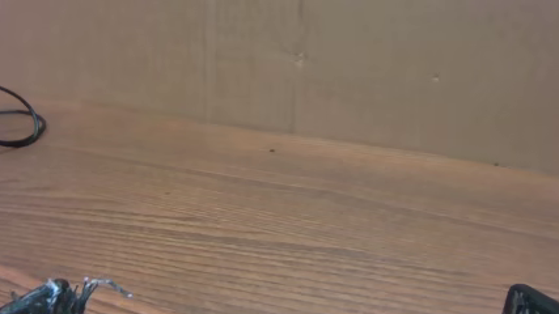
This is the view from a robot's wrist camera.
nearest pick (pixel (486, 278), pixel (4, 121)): pixel (486, 278)
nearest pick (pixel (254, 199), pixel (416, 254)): pixel (416, 254)
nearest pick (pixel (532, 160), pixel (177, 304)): pixel (177, 304)
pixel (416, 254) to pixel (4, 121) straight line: 25.1in
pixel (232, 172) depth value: 21.5in
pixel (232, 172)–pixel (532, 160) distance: 16.2in
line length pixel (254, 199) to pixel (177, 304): 6.6in
